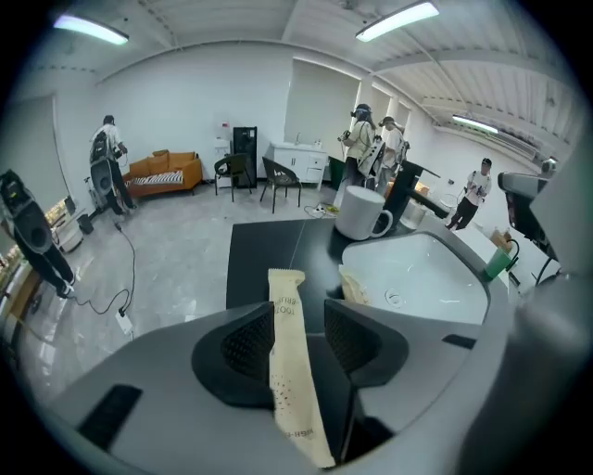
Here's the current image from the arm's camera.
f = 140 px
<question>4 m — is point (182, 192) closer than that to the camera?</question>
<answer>Yes</answer>
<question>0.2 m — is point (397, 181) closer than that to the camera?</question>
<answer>No</answer>
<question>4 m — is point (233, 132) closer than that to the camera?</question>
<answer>Yes</answer>
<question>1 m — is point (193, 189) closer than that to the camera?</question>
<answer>No</answer>
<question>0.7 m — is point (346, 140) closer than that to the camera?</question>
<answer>No</answer>
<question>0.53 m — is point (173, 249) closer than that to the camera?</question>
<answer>No</answer>
